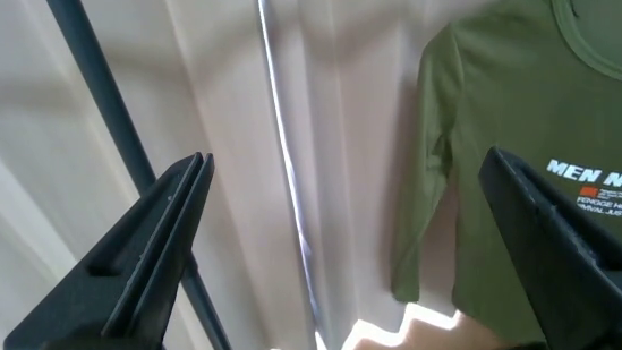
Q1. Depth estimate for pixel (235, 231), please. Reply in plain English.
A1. 755 mm.

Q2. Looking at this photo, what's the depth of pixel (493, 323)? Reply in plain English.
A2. Its depth is about 665 mm.

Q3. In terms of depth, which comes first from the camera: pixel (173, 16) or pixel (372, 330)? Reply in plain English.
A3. That's pixel (173, 16).

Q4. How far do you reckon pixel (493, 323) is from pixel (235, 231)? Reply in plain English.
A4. Just about 519 mm.

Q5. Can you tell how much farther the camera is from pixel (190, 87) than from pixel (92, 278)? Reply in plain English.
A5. by 466 mm

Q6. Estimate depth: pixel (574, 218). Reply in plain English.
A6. The depth is 114 mm.

